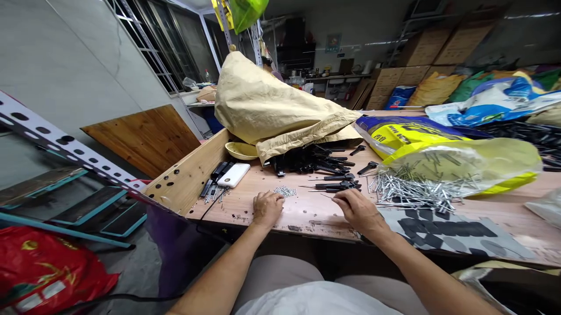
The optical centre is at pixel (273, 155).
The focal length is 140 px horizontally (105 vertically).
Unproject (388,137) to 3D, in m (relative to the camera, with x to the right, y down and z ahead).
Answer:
(0.446, -0.094, 0.536)

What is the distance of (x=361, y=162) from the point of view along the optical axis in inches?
22.54

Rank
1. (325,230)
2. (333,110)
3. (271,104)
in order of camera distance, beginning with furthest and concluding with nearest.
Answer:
1. (271,104)
2. (333,110)
3. (325,230)

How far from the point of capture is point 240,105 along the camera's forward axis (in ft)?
1.753

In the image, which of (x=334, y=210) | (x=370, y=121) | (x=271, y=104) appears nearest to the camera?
(x=334, y=210)

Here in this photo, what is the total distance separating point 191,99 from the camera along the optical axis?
171.8 centimetres

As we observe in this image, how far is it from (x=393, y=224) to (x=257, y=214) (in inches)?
13.79

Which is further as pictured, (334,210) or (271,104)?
(271,104)

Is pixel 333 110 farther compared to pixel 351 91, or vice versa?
pixel 351 91

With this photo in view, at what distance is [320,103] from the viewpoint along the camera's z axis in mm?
462

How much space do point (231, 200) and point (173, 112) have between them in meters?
1.241

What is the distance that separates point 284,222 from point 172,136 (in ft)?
4.388

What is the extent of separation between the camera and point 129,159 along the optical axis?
91.2cm

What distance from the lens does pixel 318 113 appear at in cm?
44.2

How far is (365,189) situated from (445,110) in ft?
2.941

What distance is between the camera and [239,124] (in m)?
0.566

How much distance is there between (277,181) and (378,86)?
256.4 centimetres

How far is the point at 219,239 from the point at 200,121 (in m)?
1.980

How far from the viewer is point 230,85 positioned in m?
0.553

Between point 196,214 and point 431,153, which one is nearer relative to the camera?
point 196,214

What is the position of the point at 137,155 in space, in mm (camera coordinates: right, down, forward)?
(-941, -1, 951)

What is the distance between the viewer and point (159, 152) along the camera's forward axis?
1094 millimetres

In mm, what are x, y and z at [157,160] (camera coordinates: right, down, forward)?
(-910, 51, 1081)
